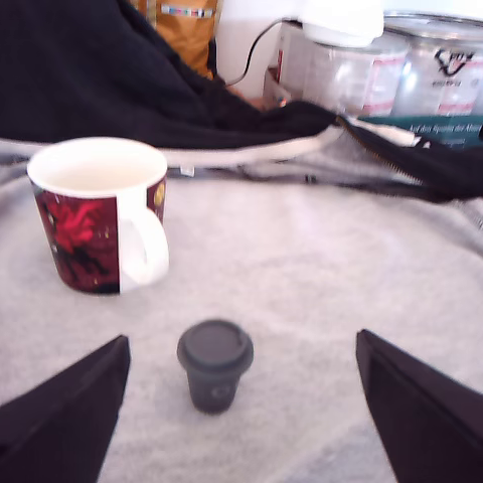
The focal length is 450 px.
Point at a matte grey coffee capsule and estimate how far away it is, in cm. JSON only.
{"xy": [214, 363], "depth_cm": 21.3}
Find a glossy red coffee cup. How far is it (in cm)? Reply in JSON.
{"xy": [101, 214], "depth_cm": 24.5}
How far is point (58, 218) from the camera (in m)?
0.244
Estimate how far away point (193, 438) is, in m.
0.223
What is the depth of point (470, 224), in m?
0.381
